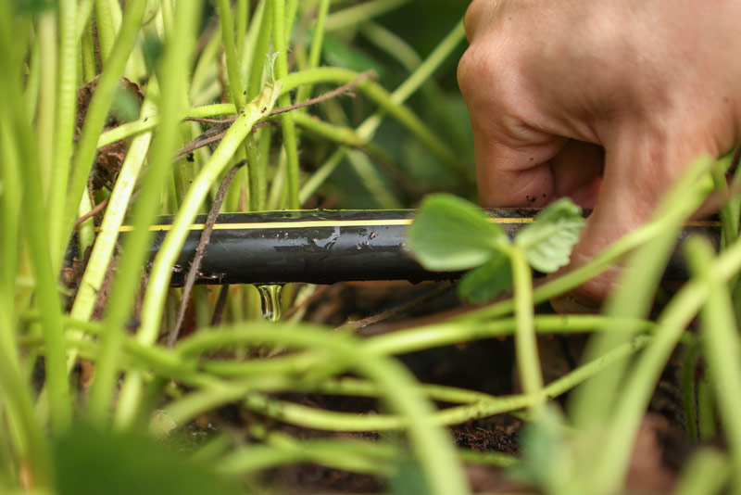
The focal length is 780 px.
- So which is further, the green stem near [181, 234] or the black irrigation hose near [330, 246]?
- The black irrigation hose.
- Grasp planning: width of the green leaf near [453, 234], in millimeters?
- 18 mm.
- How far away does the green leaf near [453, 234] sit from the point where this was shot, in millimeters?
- 146 mm.
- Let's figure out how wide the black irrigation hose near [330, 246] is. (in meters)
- 0.019 m.
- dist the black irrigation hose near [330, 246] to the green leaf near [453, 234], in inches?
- 2.7 in.
